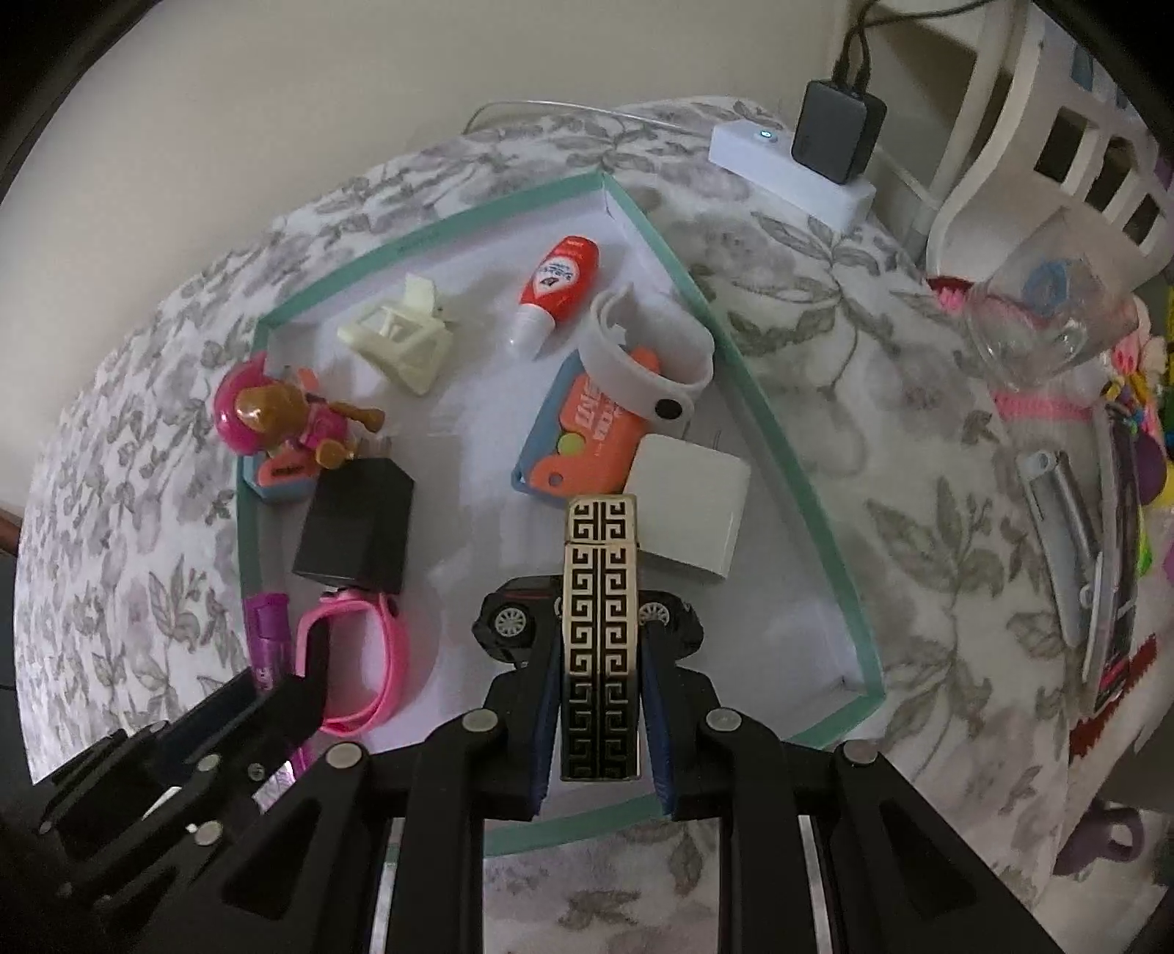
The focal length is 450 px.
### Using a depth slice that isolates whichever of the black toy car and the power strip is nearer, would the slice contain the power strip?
No

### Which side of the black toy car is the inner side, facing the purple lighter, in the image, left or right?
Left

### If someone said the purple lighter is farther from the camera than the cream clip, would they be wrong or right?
Wrong

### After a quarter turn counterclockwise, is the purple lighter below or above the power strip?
Below

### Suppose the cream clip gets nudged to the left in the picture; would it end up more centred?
No

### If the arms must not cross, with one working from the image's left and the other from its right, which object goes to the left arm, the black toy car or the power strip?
The black toy car

